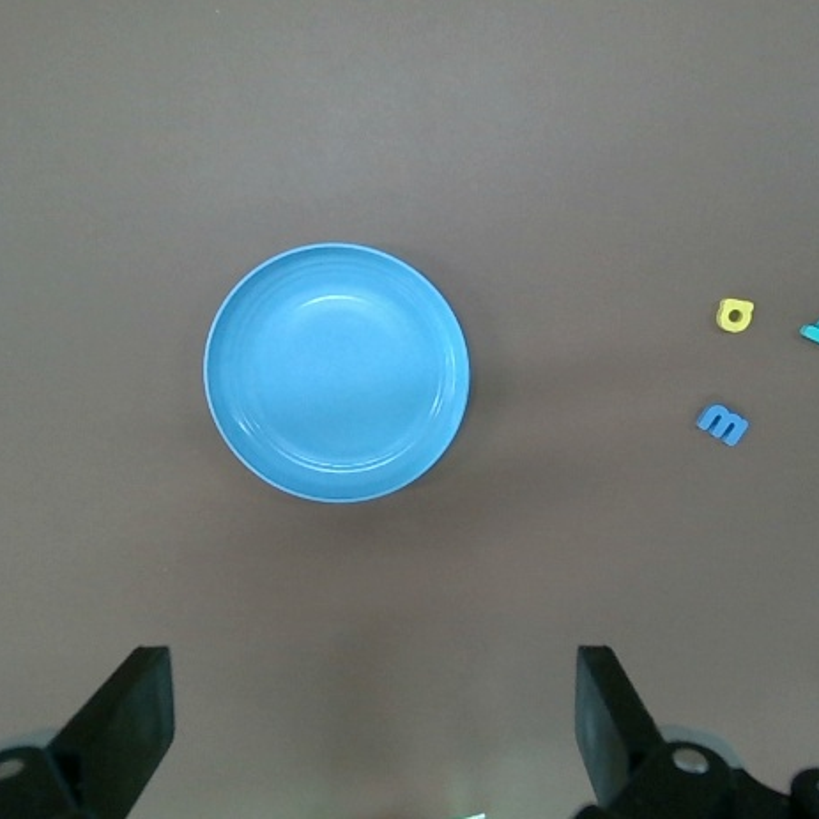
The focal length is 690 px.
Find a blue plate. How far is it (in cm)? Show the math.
Pixel: (336, 358)
Edges: (204, 372), (467, 372)
Span in pixels = 467 - 204 = 263 px
Real span: about 19.6 cm
Distance = focal length * real span / span in pixels = 690 * 19.6 / 263 = 51.4 cm
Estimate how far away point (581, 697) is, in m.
0.152
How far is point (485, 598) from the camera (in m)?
0.584
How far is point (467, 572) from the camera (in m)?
0.578
